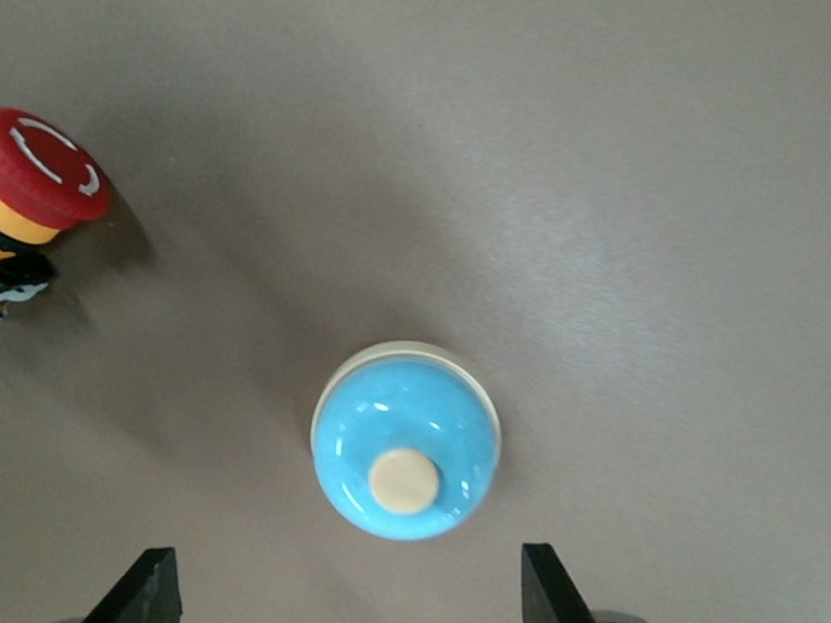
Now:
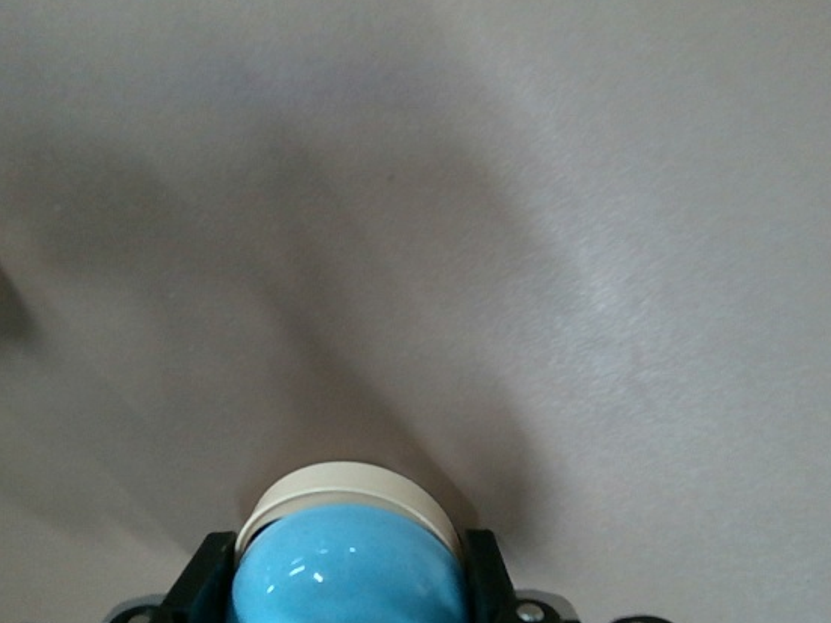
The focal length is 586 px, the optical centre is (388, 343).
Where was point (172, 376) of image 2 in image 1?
[259, 284]
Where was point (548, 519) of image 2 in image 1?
[546, 381]
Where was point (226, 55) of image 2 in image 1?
[298, 41]
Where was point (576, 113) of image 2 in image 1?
[552, 73]
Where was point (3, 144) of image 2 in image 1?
[132, 113]
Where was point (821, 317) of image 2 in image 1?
[737, 215]
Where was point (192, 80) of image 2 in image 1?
[272, 60]
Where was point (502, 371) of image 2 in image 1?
[507, 267]
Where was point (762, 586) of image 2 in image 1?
[709, 425]
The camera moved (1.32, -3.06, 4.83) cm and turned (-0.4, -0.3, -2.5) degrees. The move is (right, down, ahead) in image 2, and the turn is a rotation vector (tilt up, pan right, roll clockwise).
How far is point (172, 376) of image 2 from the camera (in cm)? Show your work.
Match in image 1: (259, 284)
Lens distortion: small
Without the rotation = (259, 284) rotated by (0.4, 0.3, 2.5) degrees = (265, 274)
Parallax in y = 274 - 376 = -102 px
Pixels from centre = 274 - 343 = -69 px
Depth = (focal length * move down - pixels from centre * move ahead) / parallax = (586 * (-3.06) - (-69) * 4.83) / (-102) = (-1793.16 - (-333.27)) / (-102) = -1459.89 / (-102) = 14.3 cm
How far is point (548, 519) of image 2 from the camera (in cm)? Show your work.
Match in image 1: (546, 381)
Lens distortion: small
Without the rotation = (546, 381) rotated by (0.4, 0.3, 2.5) degrees = (547, 384)
Parallax in y = 384 - 519 = -135 px
Pixels from centre = 384 - 343 = 41 px
Depth = (focal length * move down - pixels from centre * move ahead) / parallax = (586 * (-3.06) - 41 * 4.83) / (-135) = (-1793.16 - 198.03) / (-135) = -1991.19 / (-135) = 14.7 cm
